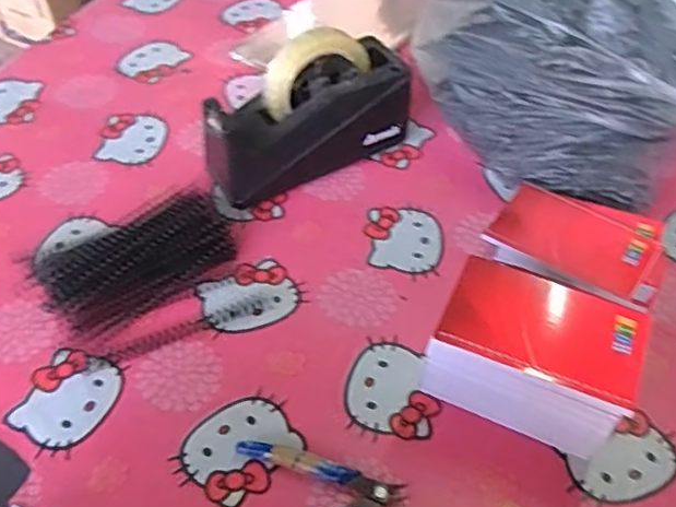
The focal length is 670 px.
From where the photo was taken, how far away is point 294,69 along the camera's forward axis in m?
0.628

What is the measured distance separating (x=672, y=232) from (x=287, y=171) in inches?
14.71

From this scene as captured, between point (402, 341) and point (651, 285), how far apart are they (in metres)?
0.213

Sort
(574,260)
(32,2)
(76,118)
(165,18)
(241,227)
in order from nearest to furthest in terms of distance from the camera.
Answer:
(574,260), (241,227), (76,118), (165,18), (32,2)

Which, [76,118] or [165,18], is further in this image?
[165,18]

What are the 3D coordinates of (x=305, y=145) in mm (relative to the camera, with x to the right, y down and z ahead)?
(-31, -103, 651)

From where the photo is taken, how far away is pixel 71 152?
722 millimetres

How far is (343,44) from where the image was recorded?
0.653m

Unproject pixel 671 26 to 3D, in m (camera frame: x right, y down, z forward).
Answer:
(0.290, -0.197, 0.580)

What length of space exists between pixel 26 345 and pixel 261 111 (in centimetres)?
29.4

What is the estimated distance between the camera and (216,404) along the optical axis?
1.722 feet

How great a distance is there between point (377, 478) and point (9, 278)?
378 mm

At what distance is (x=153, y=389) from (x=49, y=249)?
19.6 cm

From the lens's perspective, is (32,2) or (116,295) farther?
(32,2)

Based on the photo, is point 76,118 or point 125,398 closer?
point 125,398

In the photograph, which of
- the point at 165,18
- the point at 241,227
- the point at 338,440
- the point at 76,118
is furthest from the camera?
the point at 165,18

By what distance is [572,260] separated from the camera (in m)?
0.562

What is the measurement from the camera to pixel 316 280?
1.981 ft

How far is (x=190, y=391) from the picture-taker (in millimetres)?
532

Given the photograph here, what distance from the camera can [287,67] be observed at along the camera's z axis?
0.627 m

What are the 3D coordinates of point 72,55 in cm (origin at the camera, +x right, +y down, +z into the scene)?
(-32.8, -24.5, 85.0)

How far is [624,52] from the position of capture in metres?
0.591

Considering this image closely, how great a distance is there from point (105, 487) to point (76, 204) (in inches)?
11.83
